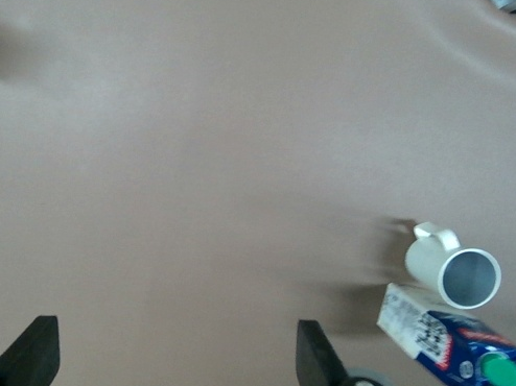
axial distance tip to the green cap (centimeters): 24.8
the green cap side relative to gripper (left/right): right
